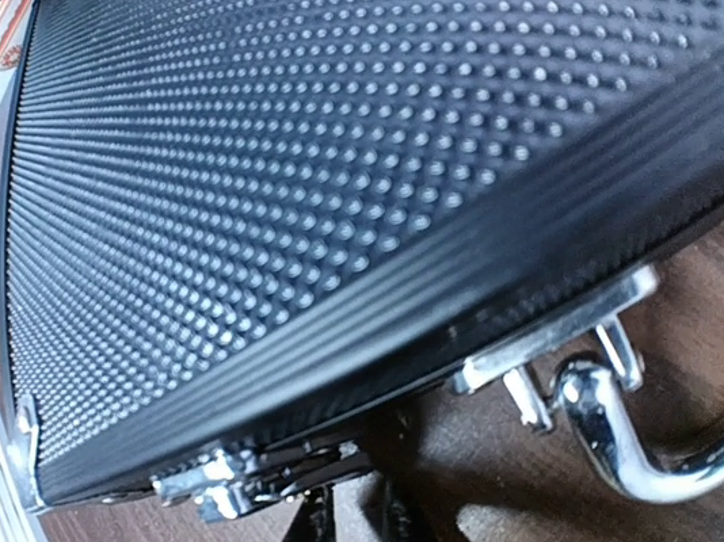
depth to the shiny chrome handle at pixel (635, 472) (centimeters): 5.6
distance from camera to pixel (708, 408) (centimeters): 6.5
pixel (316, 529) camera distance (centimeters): 7.3
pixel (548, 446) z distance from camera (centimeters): 8.0
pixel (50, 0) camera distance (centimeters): 11.7
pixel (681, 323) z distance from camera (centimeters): 7.1
